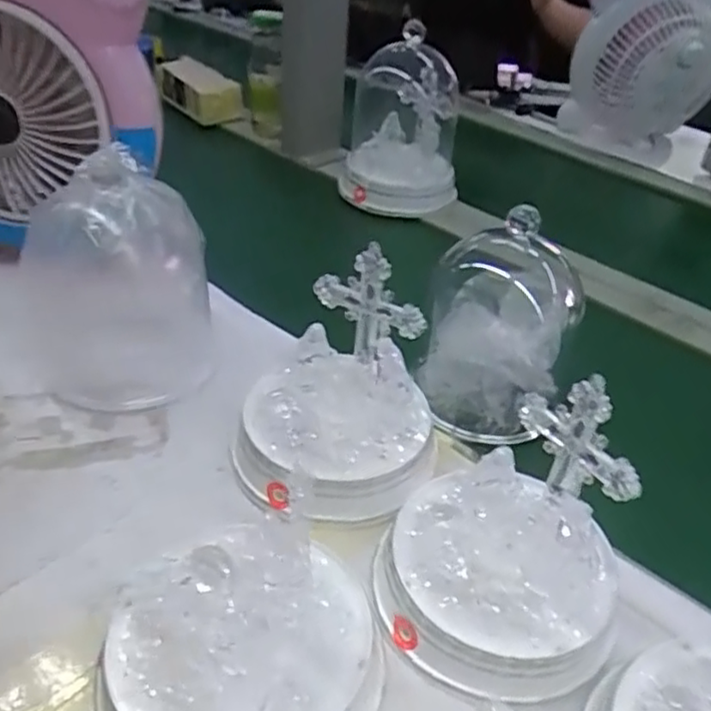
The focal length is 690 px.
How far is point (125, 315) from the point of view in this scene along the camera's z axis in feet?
1.897

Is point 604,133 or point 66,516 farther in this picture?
point 604,133

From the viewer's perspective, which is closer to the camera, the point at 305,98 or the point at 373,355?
the point at 373,355

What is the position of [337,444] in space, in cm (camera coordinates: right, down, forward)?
(-1.2, 6.1, 47.5)

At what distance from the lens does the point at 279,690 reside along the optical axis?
0.340m

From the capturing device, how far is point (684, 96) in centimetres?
104.5

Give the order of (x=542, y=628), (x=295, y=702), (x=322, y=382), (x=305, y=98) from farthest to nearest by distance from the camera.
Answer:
(x=305, y=98) > (x=322, y=382) > (x=542, y=628) > (x=295, y=702)

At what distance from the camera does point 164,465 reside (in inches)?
19.98

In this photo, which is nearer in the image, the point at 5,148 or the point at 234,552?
the point at 234,552

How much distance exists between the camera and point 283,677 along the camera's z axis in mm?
345

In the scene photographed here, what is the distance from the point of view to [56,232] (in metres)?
0.536

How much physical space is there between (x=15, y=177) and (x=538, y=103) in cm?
86.7

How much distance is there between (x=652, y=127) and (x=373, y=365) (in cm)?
81.3

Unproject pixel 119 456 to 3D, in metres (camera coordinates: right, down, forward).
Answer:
(-0.171, 0.073, 0.506)

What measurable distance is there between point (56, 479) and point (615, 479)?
14.60 inches

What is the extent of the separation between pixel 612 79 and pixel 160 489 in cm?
91.7

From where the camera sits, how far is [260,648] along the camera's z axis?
35.7cm

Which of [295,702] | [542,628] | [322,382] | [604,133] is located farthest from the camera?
[604,133]

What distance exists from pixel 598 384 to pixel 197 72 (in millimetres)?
818

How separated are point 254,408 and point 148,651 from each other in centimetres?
18.7

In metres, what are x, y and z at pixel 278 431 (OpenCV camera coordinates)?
(-0.053, 0.053, 0.477)

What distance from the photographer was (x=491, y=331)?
526mm

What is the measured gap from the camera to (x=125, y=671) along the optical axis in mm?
342
